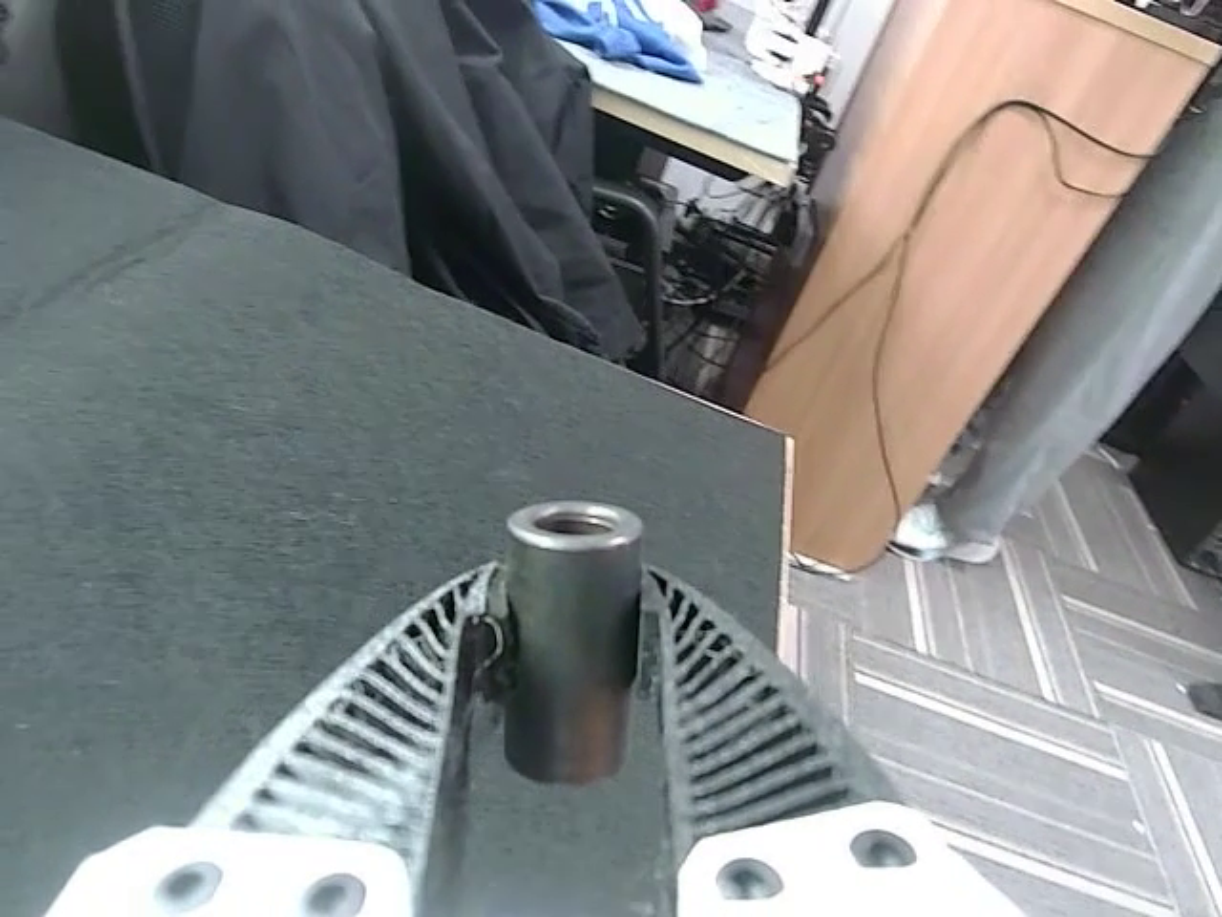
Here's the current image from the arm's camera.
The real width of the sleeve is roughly 2.0 cm.
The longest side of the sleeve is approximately 4.2 cm.
